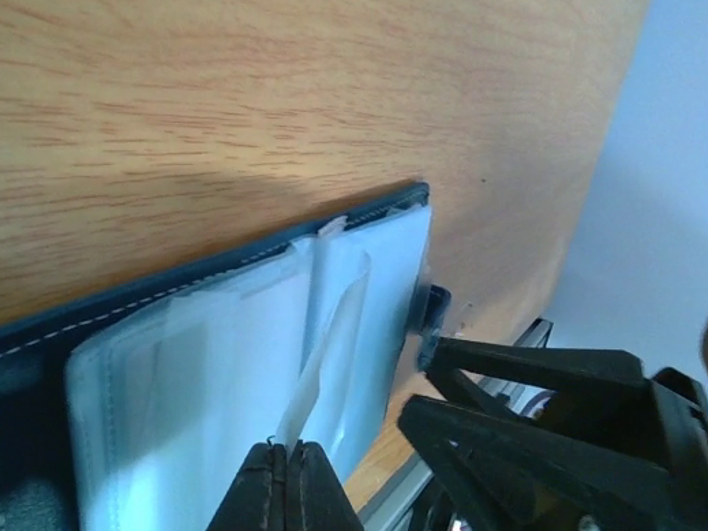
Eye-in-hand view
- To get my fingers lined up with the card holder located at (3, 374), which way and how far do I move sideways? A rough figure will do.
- It comes to 0.04 metres left.
